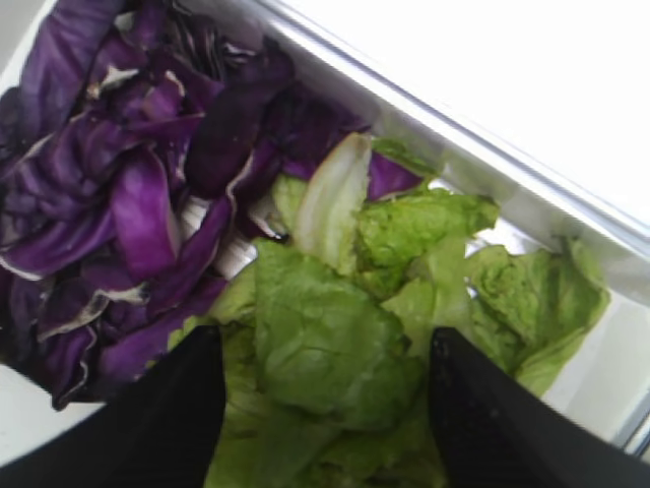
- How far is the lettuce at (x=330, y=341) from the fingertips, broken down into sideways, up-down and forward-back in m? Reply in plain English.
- Travel 0.001 m to the right, 0.005 m up and 0.004 m forward.
